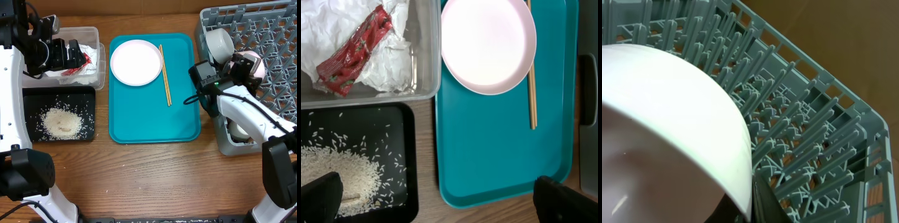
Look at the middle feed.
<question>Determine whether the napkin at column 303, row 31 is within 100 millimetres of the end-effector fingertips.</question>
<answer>No</answer>
